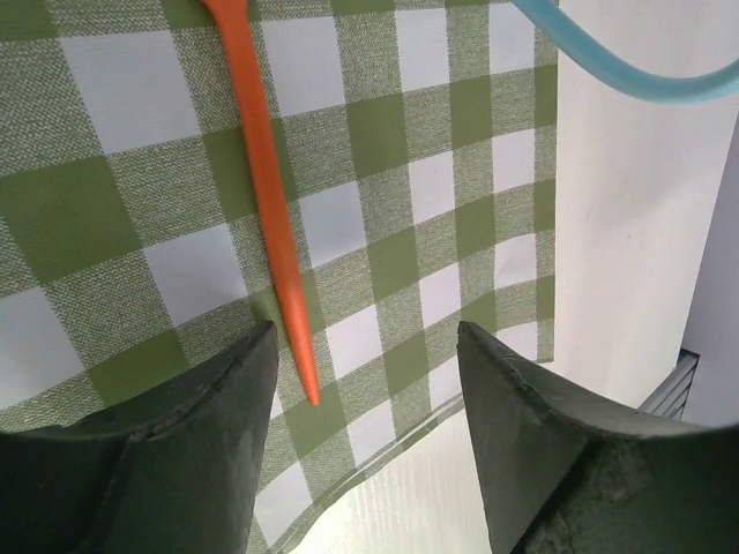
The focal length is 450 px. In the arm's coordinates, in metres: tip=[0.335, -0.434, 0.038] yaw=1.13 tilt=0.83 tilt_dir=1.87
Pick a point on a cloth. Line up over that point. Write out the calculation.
Cloth: pixel (413, 106)
Going straight down, the gripper lands at: (329, 312)
Gap right in the picture ≈ 0.037 m
Gap up in the picture ≈ 0.071 m
Picture right, in the arm's axes = (cos(yaw), sin(yaw)) = (cos(1.13), sin(1.13)) = (0.427, 0.904)
Picture up, in the arm's axes = (-sin(yaw), cos(yaw)) = (-0.904, 0.427)
Move = gap right × picture right + gap up × picture up = 0.037 × (0.427, 0.904) + 0.071 × (-0.904, 0.427) = (-0.048, 0.064) m
Target = tip + move = (0.335, -0.434) + (-0.048, 0.064) = (0.287, -0.370) m
Distance to move = √((-0.048)² + 0.064²) = 0.080 m
Already lined up (within 0.02 m)? 0.080 ≥ 0.02, so no
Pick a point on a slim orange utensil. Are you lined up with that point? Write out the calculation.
Slim orange utensil: pixel (234, 35)
Going straight down, the gripper lands at: (329, 312)
Gap right in the picture ≈ -0.028 m
Gap up in the picture ≈ 0.088 m
Picture right, in the arm's axes = (cos(yaw), sin(yaw)) = (cos(1.13), sin(1.13)) = (0.427, 0.904)
Picture up, in the arm's axes = (-sin(yaw), cos(yaw)) = (-0.904, 0.427)
Move = gap right × picture right + gap up × picture up = -0.028 × (0.427, 0.904) + 0.088 × (-0.904, 0.427) = (-0.092, 0.012) m
Target = tip + move = (0.335, -0.434) + (-0.092, 0.012) = (0.243, -0.422) m
Distance to move = √((-0.092)² + 0.012²) = 0.093 m
Lined up (within 0.02 m)? 0.093 ≥ 0.02, so no
